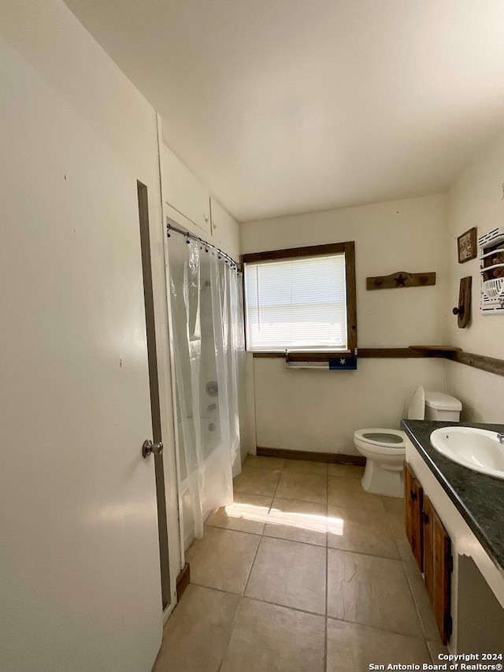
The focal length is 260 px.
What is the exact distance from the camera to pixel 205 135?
1419mm

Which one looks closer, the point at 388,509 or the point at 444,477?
the point at 444,477

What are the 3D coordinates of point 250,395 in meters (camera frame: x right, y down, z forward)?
(-0.01, 0.62, 2.74)

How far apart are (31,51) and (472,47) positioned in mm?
1531

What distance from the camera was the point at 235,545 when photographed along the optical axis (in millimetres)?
1626

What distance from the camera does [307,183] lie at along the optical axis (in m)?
2.00

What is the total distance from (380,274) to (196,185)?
5.64 feet

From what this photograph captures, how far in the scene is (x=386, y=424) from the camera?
2408 millimetres

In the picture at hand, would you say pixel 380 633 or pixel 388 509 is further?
pixel 388 509

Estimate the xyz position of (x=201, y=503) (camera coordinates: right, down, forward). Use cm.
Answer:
(-32, 106, 166)

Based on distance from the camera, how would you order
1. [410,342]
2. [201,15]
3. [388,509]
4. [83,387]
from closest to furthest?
[83,387]
[201,15]
[388,509]
[410,342]

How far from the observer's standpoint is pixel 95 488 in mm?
743

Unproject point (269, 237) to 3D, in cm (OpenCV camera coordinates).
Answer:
(18, -99, 263)

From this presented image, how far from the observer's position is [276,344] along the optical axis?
2.68 m

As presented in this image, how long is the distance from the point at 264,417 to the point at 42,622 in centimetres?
224

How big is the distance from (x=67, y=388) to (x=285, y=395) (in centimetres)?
219

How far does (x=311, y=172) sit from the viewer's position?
1842mm

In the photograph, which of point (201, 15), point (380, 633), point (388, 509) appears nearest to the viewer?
point (201, 15)

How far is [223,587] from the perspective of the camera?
1370mm

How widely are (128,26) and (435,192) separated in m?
2.37

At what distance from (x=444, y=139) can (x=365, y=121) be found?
585mm

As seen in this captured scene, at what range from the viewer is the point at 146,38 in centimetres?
94
